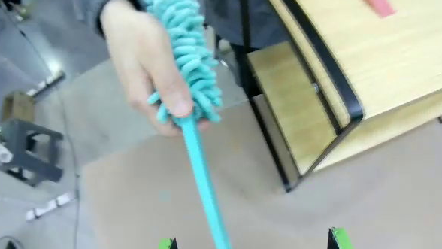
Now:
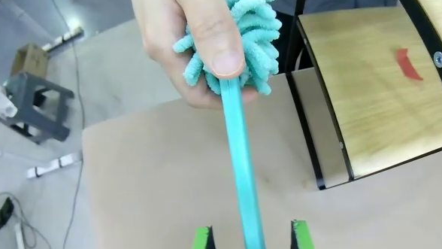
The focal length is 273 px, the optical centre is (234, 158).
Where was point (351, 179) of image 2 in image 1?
[301, 178]
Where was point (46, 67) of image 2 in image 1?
[33, 112]
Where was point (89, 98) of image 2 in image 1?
[77, 139]
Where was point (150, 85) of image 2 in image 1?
[134, 120]
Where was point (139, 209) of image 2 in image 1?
[138, 229]
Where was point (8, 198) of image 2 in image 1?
[10, 242]
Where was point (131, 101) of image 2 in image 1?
[118, 138]
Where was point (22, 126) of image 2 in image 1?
[16, 171]
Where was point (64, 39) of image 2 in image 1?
[47, 83]
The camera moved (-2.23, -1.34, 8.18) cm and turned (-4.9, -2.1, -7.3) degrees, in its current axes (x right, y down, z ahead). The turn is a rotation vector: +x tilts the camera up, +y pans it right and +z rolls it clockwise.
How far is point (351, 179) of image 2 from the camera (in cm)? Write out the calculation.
Same point in image 1: (301, 178)
Lens distortion: too large to triangulate
Estimated depth ≈ 25.9 cm
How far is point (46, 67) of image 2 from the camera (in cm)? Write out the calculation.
Same point in image 1: (33, 112)
Lens distortion: too large to triangulate
Estimated depth ≈ 160.7 cm
